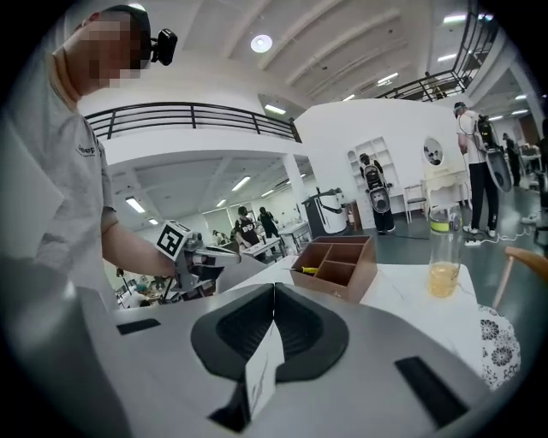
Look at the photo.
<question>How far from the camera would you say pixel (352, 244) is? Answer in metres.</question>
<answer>0.29 m.</answer>
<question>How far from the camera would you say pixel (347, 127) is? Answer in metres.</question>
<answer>2.53 m.</answer>
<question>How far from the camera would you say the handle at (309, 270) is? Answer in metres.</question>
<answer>0.38 m.</answer>
